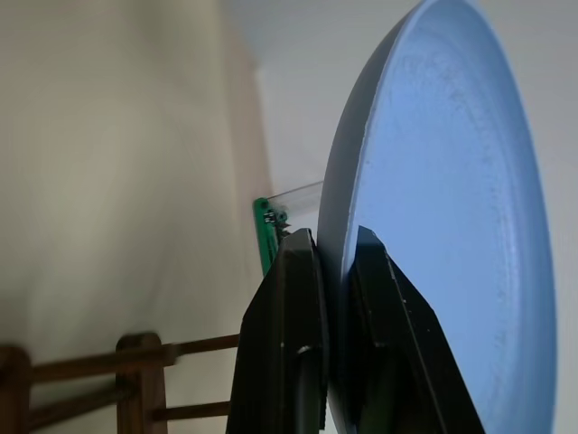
Prompt: I'd like the distance from the camera to the spot at column 268, row 241. I need it in m. Reply in plain English.
Response: The picture puts the spot at column 268, row 241 at a depth of 0.535 metres.

Prompt: camera to the spot at column 532, row 329 distance pls
I need it in m. Reply in plain English.
Response: In this image, the depth of the spot at column 532, row 329 is roughly 0.195 metres.

Prompt: Which is the far one, the spot at column 76, row 404 or the spot at column 373, row 275? Reply in plain English.
Response: Of the pair the spot at column 76, row 404 and the spot at column 373, row 275, the one farther out is the spot at column 76, row 404.

Prompt: How far from the spot at column 373, row 275 is the spot at column 342, row 280 (m)? Reply in plain English.
Response: The estimated distance from the spot at column 373, row 275 to the spot at column 342, row 280 is 0.006 metres.

